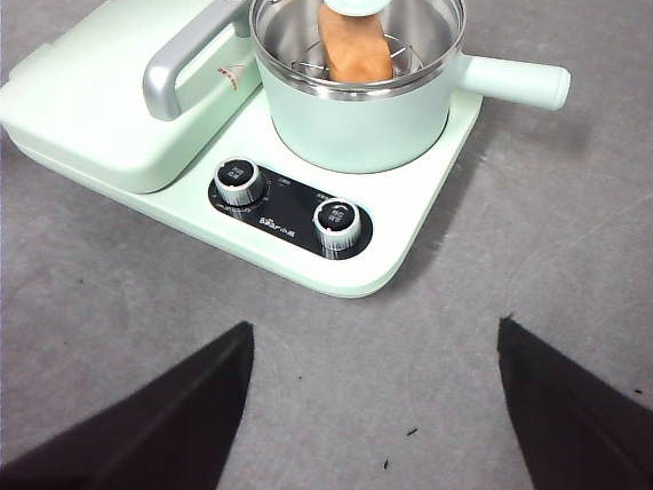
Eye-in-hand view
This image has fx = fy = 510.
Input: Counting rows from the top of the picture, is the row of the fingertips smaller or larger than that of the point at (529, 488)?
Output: smaller
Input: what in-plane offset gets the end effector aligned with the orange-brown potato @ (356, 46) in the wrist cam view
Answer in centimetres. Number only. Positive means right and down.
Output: [-1, -5]
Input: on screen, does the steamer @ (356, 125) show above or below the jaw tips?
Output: above
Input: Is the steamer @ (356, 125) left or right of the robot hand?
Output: left
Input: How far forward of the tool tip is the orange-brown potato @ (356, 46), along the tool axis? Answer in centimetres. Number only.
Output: 29
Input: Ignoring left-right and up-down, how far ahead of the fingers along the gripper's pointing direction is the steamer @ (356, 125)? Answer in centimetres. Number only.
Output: 25
